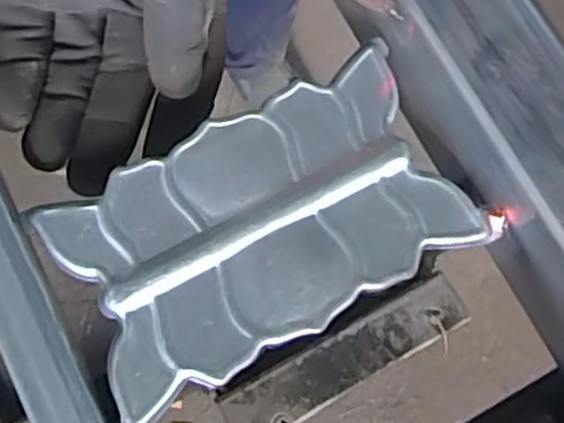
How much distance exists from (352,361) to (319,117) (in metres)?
0.082

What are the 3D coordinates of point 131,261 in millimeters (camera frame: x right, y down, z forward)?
(-49, 16, 238)

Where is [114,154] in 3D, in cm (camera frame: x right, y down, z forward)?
(-6.4, -2.2, 27.9)

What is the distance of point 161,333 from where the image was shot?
0.234 metres

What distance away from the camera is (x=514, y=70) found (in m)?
0.235

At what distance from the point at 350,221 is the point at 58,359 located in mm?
102

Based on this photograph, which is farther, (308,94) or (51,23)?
(51,23)

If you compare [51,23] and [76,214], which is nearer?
[76,214]

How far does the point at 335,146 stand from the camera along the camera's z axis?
0.251 m

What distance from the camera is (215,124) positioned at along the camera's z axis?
0.817 feet

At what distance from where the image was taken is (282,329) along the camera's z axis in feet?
0.772

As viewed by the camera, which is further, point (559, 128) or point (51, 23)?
point (51, 23)

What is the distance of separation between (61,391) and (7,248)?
0.159 feet

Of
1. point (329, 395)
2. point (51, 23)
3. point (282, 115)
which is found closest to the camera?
point (329, 395)

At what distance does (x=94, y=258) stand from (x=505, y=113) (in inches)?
5.48

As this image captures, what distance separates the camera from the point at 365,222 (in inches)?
9.66

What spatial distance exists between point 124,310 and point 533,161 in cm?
13.6

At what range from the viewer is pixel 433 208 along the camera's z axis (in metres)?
0.248

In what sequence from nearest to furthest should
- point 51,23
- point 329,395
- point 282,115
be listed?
point 329,395 < point 282,115 < point 51,23

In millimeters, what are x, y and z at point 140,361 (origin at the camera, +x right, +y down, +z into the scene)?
(-44, 47, 232)

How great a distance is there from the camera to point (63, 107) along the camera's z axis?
0.273 metres

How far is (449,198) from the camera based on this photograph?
0.819 feet
